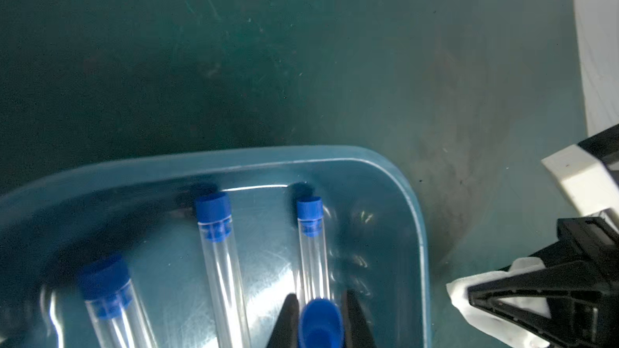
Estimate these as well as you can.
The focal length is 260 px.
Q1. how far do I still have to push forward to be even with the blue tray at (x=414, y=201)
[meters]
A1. Roughly 0.042 meters

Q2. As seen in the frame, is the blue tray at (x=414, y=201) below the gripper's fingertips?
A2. No

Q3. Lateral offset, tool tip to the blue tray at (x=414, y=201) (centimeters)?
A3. Right: 4.5 centimeters

